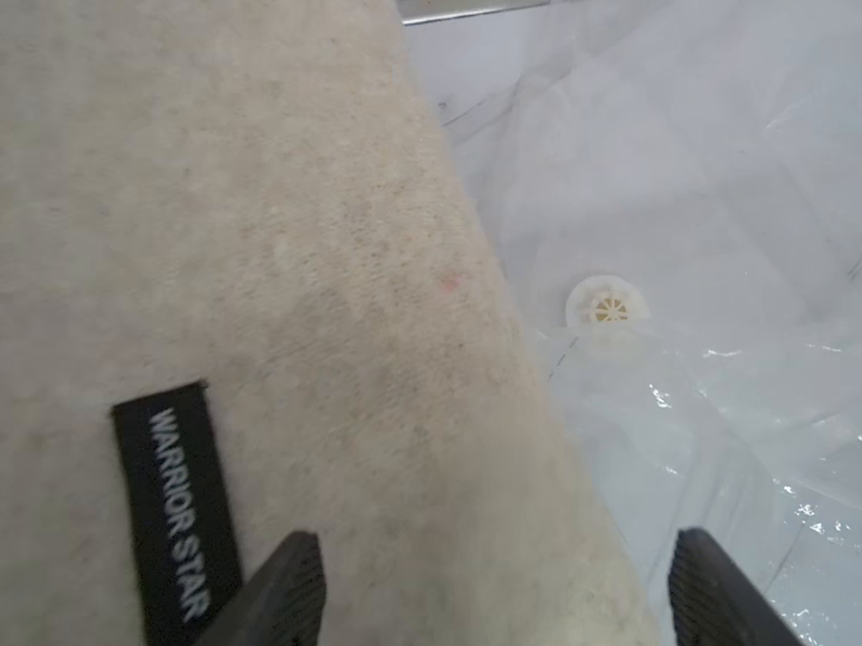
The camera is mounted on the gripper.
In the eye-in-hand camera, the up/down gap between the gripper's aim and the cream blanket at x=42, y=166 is 35 mm up.
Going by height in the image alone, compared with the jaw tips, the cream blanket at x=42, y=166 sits higher.
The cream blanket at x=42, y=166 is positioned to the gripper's left.
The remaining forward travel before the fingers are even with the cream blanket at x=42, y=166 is 83 mm.
